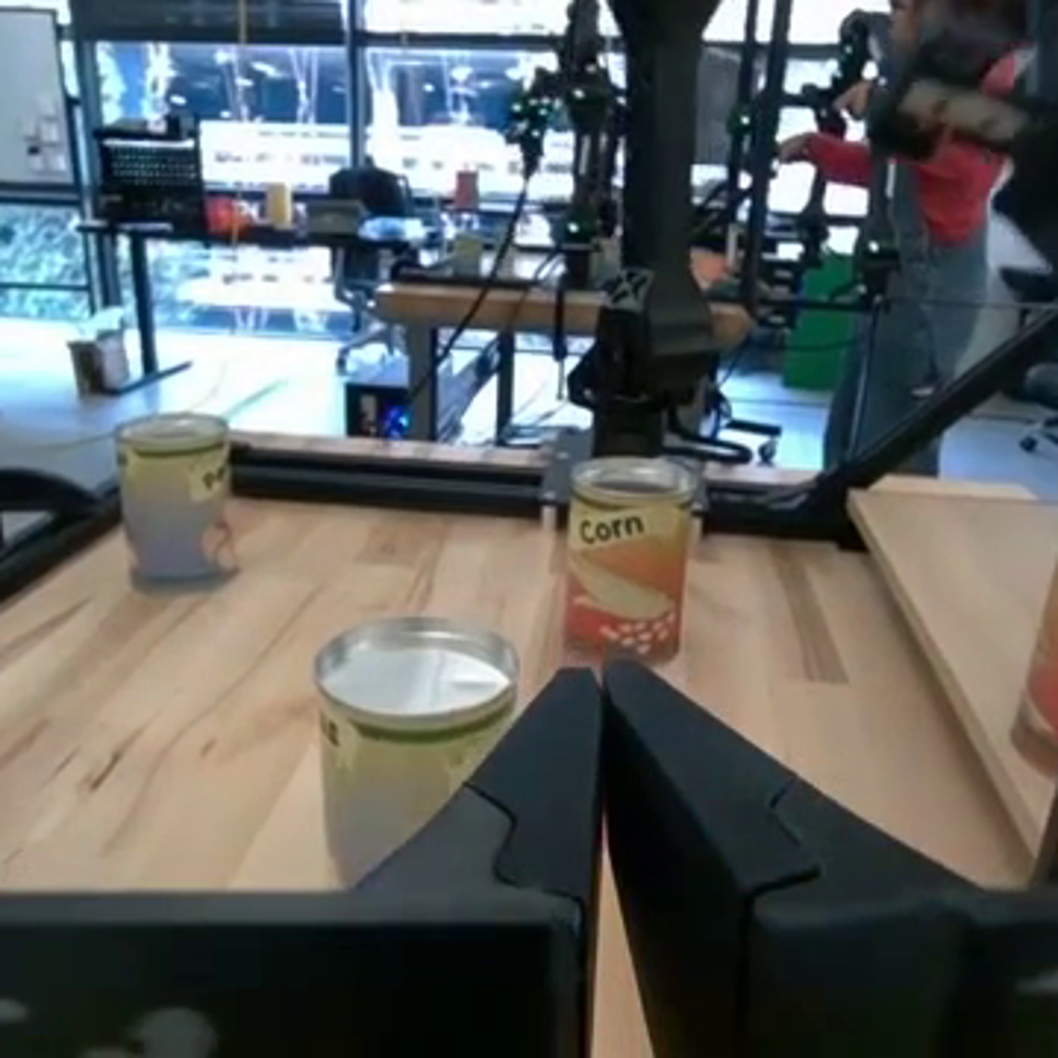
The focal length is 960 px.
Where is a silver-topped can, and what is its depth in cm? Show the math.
Location: (174, 445)
Endpoints: (170, 416), (185, 586)
Apparent size = √((185 - 170)² + (586 - 416)²) = 171 px
Physical size ≈ 10.4 cm
Depth = focal length × physical size / apparent size = 960 × 10.4 / 171 = 58.4 cm
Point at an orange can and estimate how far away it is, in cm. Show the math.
Location: (630, 509)
Endpoints: (569, 554), (686, 562)
Apparent size = √((686 - 569)² + (562 - 554)²) = 117 px
Physical size ≈ 6.2 cm
Depth = focal length × physical size / apparent size = 960 × 6.2 / 117 = 50.9 cm
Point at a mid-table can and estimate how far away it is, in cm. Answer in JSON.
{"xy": [415, 677], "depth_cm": 30.9}
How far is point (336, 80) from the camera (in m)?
3.976
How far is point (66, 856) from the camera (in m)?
0.363
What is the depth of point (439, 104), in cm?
396.6
